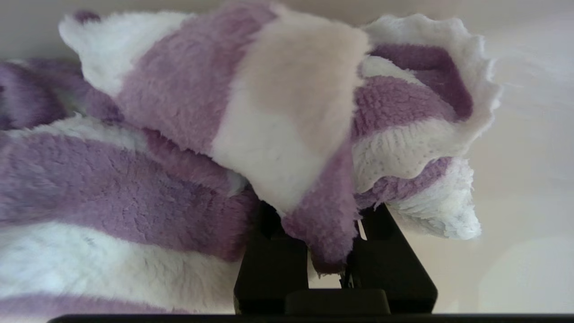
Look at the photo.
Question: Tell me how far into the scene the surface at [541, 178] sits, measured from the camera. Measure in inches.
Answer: approximately 6.3 in

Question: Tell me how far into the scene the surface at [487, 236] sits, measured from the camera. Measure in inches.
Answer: approximately 6.7 in

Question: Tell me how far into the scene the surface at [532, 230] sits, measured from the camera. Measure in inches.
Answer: approximately 6.5 in

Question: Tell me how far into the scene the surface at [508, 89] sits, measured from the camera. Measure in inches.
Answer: approximately 6.1 in

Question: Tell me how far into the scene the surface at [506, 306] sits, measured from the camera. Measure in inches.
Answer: approximately 6.8 in

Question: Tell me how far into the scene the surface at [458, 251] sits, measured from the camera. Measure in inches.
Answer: approximately 6.8 in

